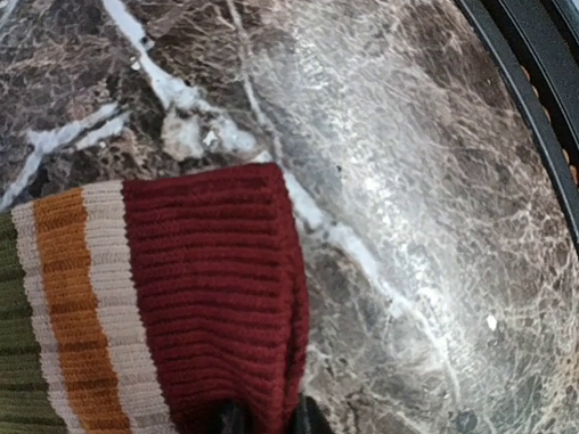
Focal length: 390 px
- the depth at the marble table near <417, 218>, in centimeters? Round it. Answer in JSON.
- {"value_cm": 10}
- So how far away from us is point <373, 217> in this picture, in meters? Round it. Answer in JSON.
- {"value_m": 0.10}
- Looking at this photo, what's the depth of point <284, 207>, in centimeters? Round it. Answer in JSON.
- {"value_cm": 9}
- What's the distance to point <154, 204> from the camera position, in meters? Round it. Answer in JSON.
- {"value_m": 0.09}
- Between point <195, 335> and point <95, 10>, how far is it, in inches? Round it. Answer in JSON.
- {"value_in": 4}
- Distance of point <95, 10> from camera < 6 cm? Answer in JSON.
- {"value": false}
